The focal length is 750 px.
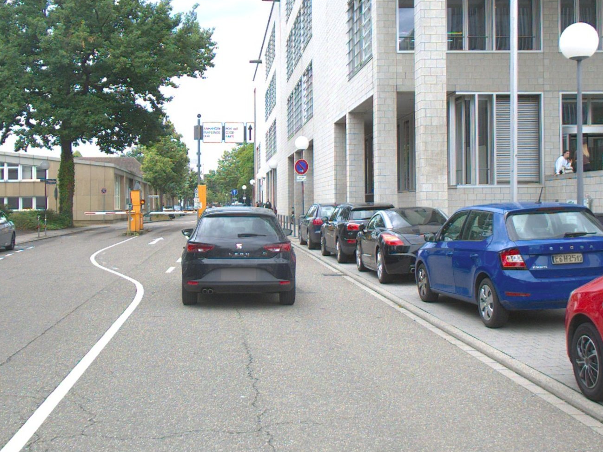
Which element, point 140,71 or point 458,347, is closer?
point 458,347

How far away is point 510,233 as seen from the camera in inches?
361

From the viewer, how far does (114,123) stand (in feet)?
169

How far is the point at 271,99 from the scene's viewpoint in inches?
2859

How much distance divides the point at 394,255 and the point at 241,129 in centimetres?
2646

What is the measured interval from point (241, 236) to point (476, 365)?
13.9 ft

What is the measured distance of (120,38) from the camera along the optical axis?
41.1 m

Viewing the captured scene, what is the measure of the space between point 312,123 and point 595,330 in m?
36.2

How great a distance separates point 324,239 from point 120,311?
11.9m

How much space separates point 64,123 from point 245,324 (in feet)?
121

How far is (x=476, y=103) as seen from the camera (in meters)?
29.5

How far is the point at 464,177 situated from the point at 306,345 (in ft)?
60.1

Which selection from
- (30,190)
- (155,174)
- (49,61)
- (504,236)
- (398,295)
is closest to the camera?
(504,236)

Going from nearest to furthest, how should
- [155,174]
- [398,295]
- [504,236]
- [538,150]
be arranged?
1. [504,236]
2. [398,295]
3. [538,150]
4. [155,174]

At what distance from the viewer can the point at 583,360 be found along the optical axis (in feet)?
20.6

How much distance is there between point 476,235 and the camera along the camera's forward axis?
9322 millimetres

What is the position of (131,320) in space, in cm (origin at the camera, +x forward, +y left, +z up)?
(980, 224, -118)

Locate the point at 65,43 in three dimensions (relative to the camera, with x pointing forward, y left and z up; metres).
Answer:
(40.99, 13.17, 9.68)

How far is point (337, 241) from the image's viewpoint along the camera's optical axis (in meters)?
19.3

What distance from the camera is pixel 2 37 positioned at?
4305 cm

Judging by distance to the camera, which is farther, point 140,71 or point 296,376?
point 140,71

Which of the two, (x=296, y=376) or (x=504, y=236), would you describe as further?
(x=504, y=236)

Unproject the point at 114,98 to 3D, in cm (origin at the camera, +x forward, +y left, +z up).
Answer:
(5278, 1337, 868)
